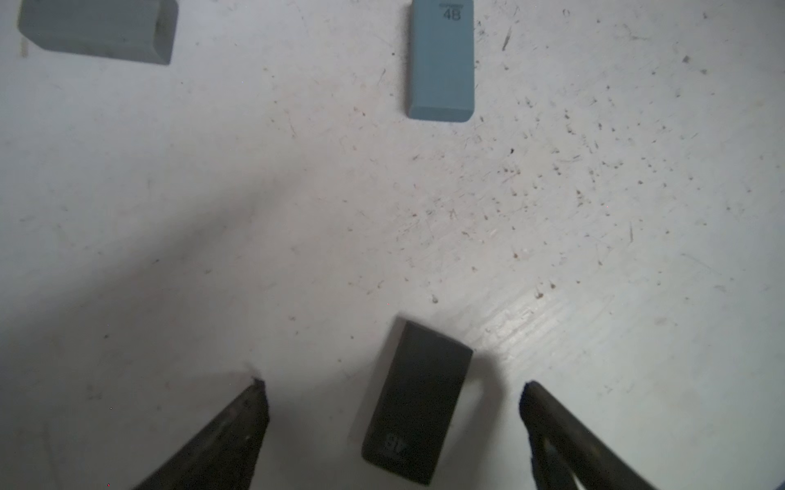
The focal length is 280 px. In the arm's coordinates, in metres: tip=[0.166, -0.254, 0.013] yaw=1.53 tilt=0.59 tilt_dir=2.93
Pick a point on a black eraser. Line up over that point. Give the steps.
Black eraser: pixel (418, 403)
Where the gripper would land: (391, 395)
Gap right in the image ≈ 0.009 m
Gap up in the image ≈ -0.003 m
Image right, in the arm's axes = (cos(yaw), sin(yaw)) = (cos(1.53), sin(1.53)) = (0.041, 0.999)
Image up, in the arm's axes = (-sin(yaw), cos(yaw)) = (-0.999, 0.041)
Move = gap right * image right + gap up * image up = 0.009 * (0.041, 0.999) + (-0.003) * (-0.999, 0.041) = (0.003, 0.009) m
New position = tip + move = (0.166, -0.254) + (0.003, 0.009) = (0.169, -0.245) m
Distance to move = sqrt(0.003^2 + 0.009^2) = 0.009 m
Already lined up (within 0.02 m)? 0.009 < 0.02, so yes
